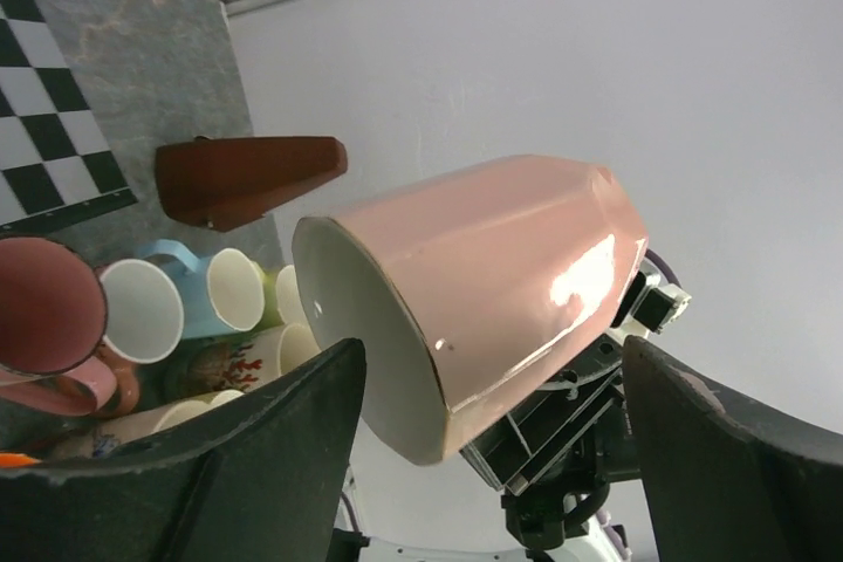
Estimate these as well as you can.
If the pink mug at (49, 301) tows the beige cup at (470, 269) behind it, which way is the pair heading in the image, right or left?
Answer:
left
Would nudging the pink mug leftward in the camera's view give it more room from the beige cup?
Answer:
yes
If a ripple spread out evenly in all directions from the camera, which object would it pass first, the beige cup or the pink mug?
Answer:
the beige cup
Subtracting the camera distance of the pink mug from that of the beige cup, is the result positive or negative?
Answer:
negative
